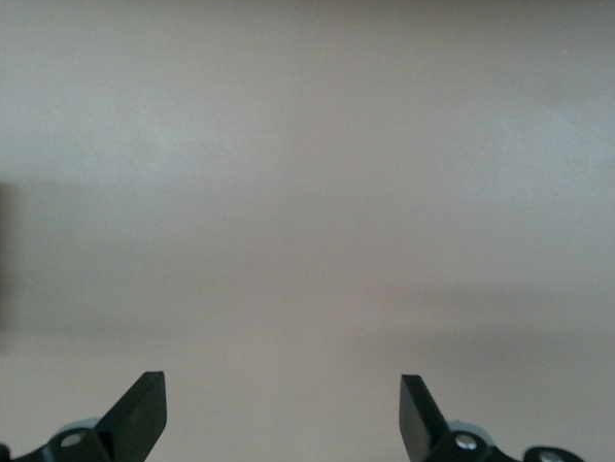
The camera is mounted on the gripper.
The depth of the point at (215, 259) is 55.4 cm.
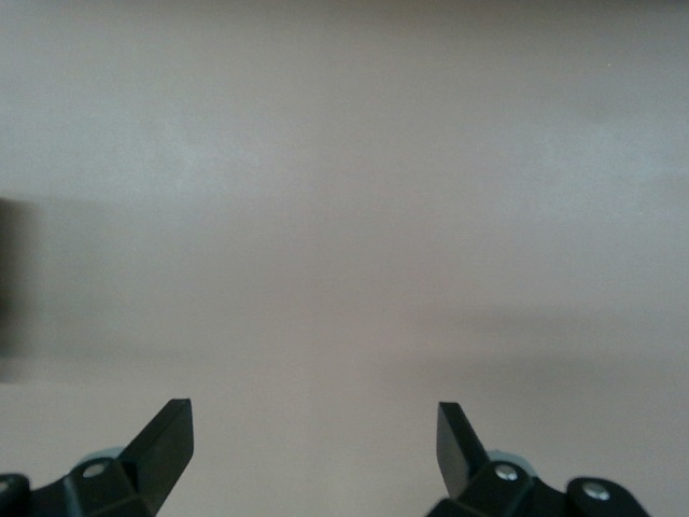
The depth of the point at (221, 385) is 56.5 cm.
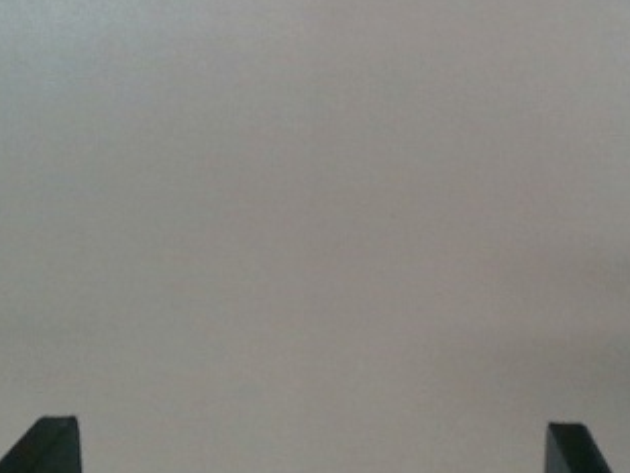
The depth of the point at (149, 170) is 56.1 cm.
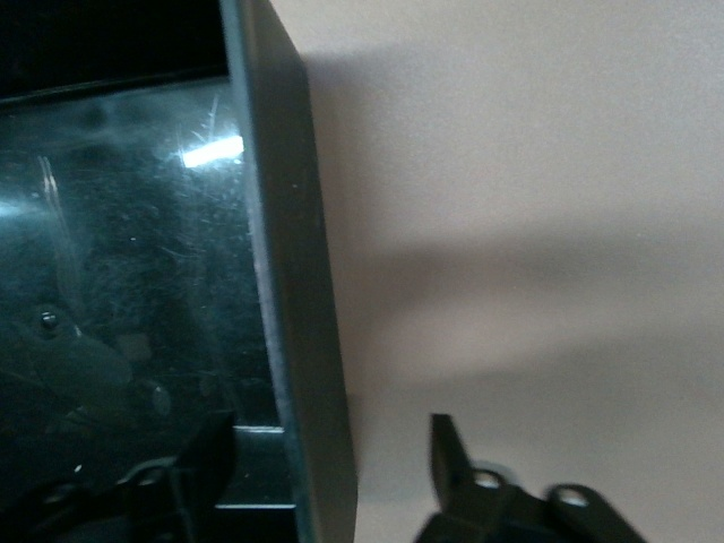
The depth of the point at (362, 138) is 19.3 cm.
